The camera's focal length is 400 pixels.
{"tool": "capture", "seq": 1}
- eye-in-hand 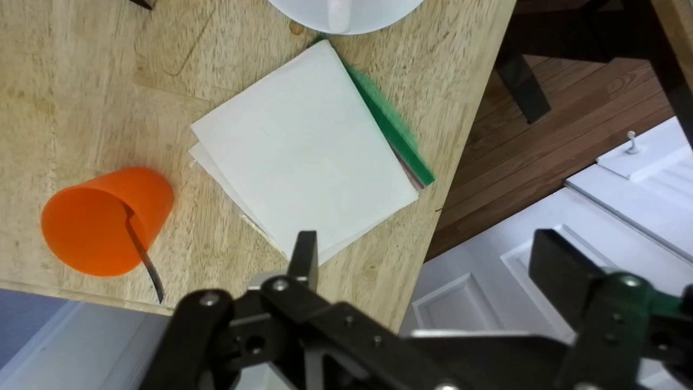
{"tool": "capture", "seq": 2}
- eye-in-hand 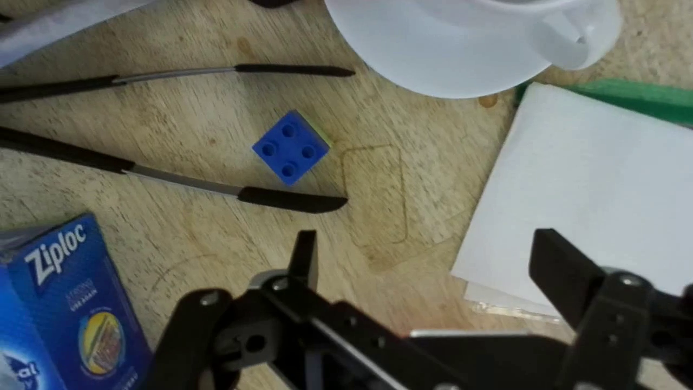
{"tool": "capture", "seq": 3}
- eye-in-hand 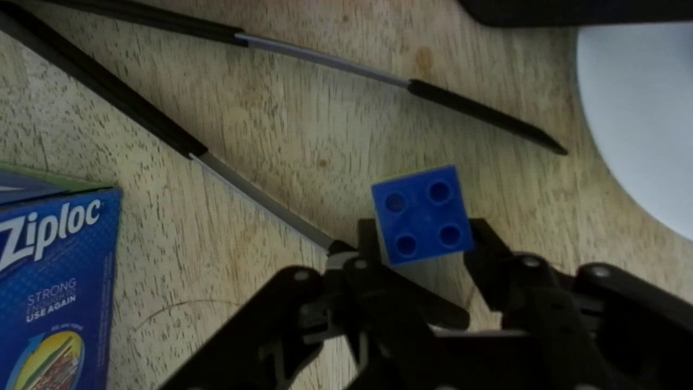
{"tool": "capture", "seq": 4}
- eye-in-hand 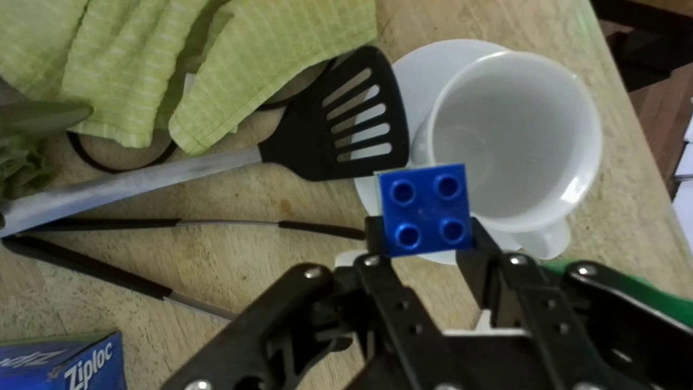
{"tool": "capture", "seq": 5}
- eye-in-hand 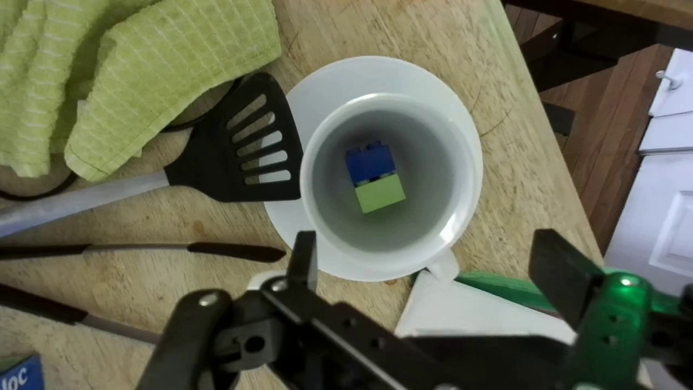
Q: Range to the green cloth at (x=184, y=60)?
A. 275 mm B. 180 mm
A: A.
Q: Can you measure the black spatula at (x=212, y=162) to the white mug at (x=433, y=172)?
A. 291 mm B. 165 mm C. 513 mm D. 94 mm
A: B.
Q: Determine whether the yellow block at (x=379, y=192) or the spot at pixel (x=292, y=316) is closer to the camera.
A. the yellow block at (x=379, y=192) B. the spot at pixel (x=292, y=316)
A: B.
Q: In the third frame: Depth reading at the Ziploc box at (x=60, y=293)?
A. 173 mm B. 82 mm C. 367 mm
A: A.
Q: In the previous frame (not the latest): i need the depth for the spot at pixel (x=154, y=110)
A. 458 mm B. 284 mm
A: B.
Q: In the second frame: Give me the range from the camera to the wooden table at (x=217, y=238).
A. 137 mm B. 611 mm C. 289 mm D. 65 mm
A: C.
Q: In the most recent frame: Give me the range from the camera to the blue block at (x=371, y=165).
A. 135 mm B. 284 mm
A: B.
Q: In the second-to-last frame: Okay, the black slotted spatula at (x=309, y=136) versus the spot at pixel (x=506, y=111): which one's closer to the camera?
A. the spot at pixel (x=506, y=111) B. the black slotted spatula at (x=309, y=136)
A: A.
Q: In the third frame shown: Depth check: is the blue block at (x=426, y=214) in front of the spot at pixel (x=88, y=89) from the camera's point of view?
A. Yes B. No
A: A.
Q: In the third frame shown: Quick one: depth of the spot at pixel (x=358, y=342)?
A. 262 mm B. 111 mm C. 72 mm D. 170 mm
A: B.
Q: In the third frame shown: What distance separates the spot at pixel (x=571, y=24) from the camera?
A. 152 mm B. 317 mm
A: A.
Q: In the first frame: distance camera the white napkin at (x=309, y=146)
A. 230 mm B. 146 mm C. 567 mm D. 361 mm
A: D.
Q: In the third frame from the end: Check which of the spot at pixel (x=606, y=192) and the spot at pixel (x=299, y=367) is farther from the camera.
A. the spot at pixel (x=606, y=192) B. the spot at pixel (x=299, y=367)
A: A.
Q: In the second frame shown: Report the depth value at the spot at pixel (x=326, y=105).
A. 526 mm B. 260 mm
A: B.
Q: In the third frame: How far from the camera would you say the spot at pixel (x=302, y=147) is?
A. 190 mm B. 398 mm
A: A.
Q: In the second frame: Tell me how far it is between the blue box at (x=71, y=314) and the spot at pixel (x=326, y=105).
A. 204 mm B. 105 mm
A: A.
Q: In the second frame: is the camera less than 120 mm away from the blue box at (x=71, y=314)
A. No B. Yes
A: A.
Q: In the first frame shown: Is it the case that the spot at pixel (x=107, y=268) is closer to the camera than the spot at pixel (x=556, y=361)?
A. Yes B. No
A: B.
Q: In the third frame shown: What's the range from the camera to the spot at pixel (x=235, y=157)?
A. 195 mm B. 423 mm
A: A.
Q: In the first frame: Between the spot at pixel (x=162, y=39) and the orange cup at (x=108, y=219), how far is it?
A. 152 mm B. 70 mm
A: A.
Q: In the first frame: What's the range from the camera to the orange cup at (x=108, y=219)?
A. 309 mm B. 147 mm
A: A.
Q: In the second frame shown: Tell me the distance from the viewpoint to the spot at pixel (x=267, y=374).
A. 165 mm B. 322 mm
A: B.
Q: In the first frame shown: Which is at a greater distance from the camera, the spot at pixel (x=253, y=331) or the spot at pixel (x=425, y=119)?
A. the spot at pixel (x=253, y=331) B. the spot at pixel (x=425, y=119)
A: B.
